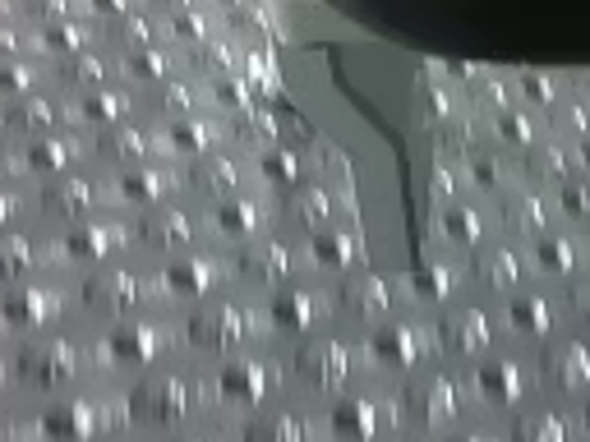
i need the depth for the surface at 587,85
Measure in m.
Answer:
About 0.332 meters.
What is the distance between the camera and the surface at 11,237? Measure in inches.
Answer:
Depth: 10.6 inches.
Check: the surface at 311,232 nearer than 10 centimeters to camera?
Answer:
no
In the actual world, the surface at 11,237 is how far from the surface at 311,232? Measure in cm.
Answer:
roughly 5.4 centimeters
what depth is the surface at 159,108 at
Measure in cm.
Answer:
The camera is 30.8 centimeters from the surface at 159,108.
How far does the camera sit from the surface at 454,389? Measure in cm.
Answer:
The surface at 454,389 sits about 24.7 centimeters away.
